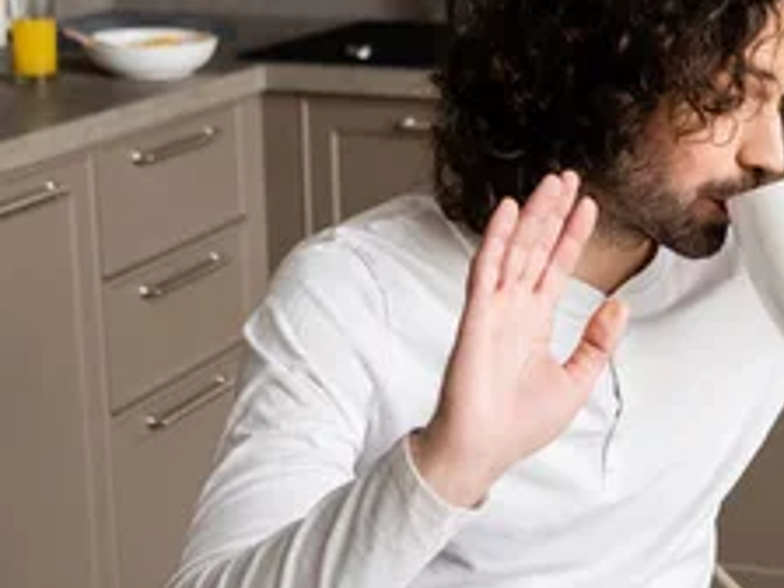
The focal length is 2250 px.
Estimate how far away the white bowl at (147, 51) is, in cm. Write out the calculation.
Edge pixels: (79, 43), (218, 47)
Real size ~ 20.6 cm
Size in the image = sqrt((218 - 79)**2 + (47 - 43)**2) = 139 px
Distance from the camera = focal length * real size / size in the image = 2250 * 20.6 / 139 = 333.5 cm
